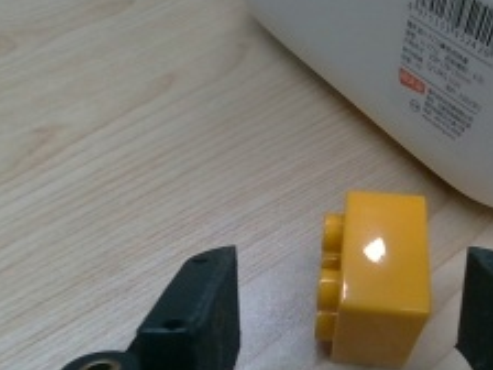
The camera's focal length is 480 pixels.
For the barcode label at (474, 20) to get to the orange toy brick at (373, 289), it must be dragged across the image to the left.
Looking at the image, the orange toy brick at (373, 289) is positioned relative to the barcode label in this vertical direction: down.
